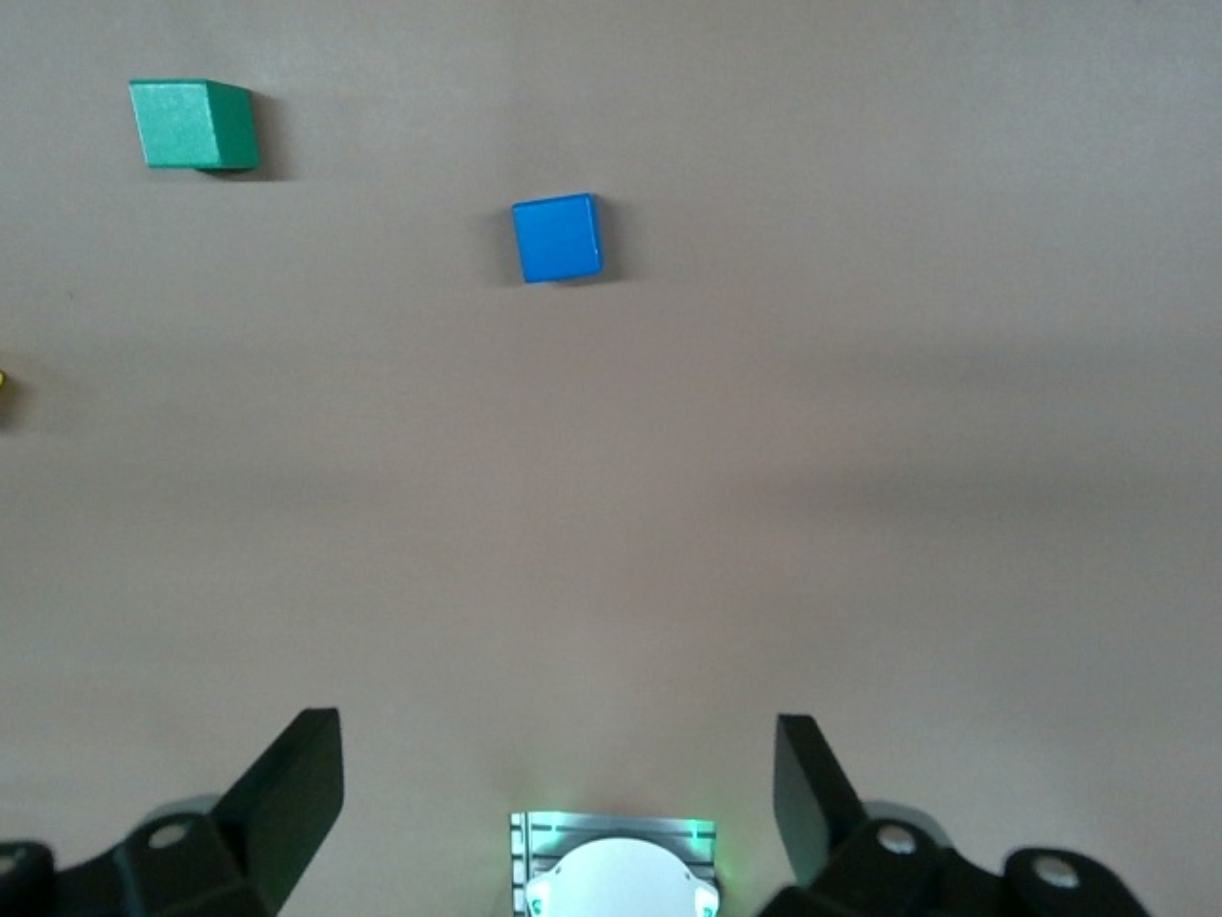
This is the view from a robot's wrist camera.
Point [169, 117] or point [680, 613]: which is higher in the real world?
Point [169, 117].
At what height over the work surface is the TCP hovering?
About 39.9cm.
